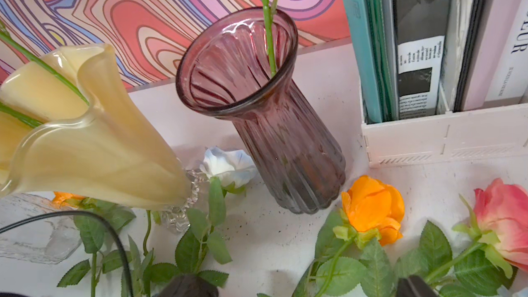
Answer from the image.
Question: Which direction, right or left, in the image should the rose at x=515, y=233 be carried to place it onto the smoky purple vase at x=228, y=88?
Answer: left

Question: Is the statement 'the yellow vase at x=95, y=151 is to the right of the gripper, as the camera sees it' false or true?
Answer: false

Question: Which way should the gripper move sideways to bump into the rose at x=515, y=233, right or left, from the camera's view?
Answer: right

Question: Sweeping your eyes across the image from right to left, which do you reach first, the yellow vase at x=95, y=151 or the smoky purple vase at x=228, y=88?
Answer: the smoky purple vase

